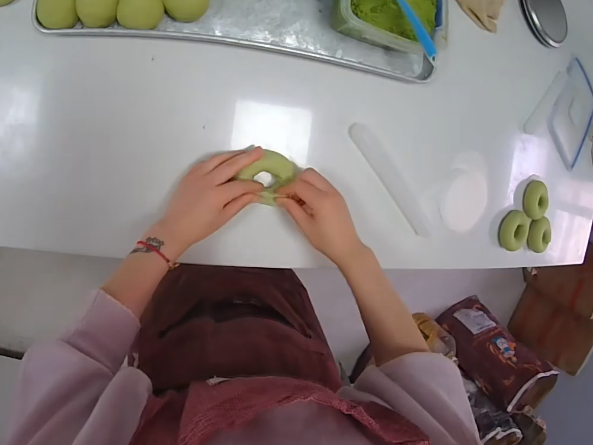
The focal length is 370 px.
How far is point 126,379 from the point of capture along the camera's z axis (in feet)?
0.916

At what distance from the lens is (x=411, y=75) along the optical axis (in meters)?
0.510

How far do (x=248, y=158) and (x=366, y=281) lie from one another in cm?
21.2

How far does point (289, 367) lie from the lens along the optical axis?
408 millimetres

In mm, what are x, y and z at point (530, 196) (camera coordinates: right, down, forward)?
(492, -48, 640)

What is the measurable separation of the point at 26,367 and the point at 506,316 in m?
2.254

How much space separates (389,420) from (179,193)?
344 mm

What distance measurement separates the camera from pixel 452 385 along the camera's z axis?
344mm

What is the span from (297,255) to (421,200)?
8.64 inches

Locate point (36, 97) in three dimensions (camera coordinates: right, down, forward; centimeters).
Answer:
(-35.1, -17.5, 38.6)

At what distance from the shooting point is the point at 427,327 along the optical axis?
153.8cm

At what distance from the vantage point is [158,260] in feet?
1.296

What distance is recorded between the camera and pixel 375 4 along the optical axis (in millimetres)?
428

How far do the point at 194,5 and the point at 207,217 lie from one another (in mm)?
274

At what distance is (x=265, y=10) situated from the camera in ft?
1.458

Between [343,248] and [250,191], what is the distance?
13.8 centimetres

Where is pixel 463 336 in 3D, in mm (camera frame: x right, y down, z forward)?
(767, 500, 1460)

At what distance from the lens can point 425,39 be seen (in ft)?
1.376
